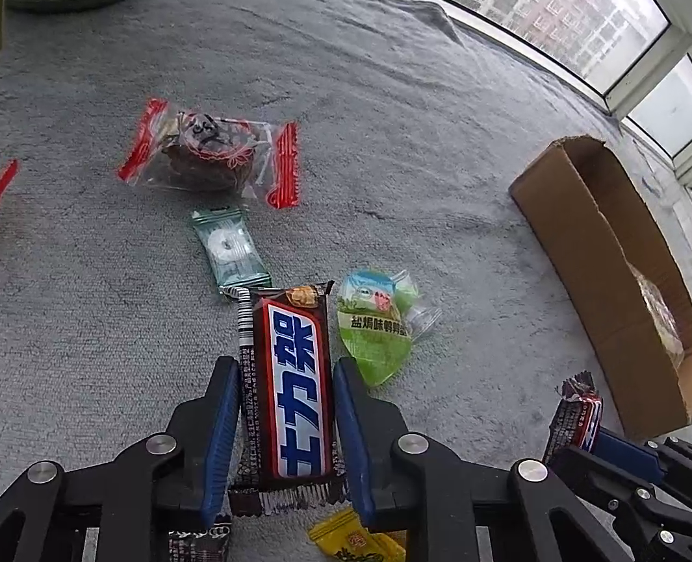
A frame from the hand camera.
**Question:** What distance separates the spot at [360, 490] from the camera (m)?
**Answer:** 0.075 m

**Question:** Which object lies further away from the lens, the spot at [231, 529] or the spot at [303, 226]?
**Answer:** the spot at [303, 226]

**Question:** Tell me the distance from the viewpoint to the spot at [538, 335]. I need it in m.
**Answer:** 0.251 m

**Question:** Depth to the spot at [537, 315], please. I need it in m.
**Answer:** 0.260 m

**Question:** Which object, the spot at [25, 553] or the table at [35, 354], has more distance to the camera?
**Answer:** the table at [35, 354]

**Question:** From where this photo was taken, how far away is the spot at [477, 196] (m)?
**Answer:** 0.288 m

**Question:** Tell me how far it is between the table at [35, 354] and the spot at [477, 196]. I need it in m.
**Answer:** 0.292 m

